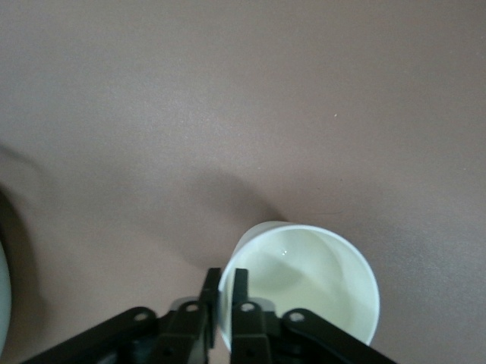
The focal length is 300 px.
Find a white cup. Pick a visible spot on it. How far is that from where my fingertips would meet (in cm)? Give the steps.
Where the fingertips would meet: pixel (226, 296), depth ~ 16.4 cm
White cup: pixel (301, 265), depth ~ 20.7 cm
Forward = object depth - fingertip depth = 20.7 - 16.4 = 4.3 cm
Right of the fingertips ~ 4.9 cm
Down from the fingertips ~ -0.6 cm
Total distance = sqrt(forward**2 + right**2 + down**2) = sqrt(4.3**2 + 4.9**2 + (-0.6)**2) = 6.5 cm
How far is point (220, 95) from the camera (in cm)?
22.2
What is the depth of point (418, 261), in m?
0.21
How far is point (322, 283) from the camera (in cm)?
18.9
